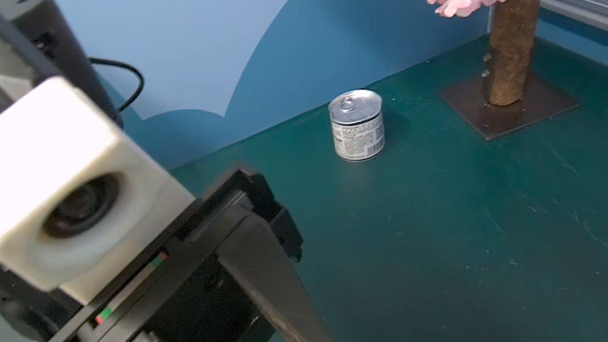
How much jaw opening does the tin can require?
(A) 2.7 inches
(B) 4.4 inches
A
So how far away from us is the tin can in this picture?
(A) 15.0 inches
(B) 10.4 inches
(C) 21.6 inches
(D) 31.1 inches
C
